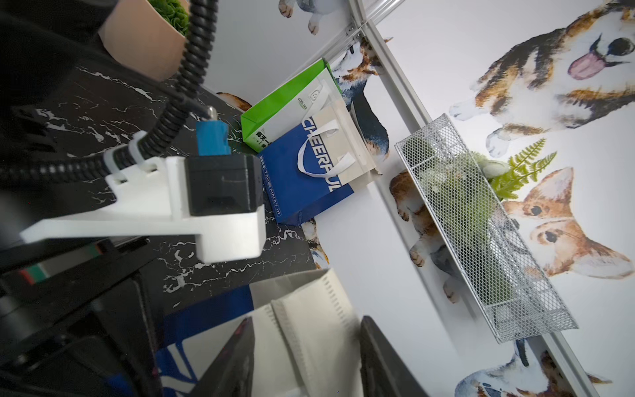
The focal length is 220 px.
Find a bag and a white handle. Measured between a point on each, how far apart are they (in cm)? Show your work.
Bag: pixel (283, 109), depth ≈ 55.1 cm
White handle: pixel (331, 127), depth ≈ 52.5 cm
Gap across the image ≈ 12.8 cm
Depth gap = 55.1 - 52.5 = 2.6 cm
Distance = √(gap across the image² + depth gap²) = √(12.8² + 2.6²) = 13.1 cm
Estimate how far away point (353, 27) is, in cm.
64.7
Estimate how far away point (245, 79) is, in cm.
66.9
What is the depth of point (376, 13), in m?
0.631
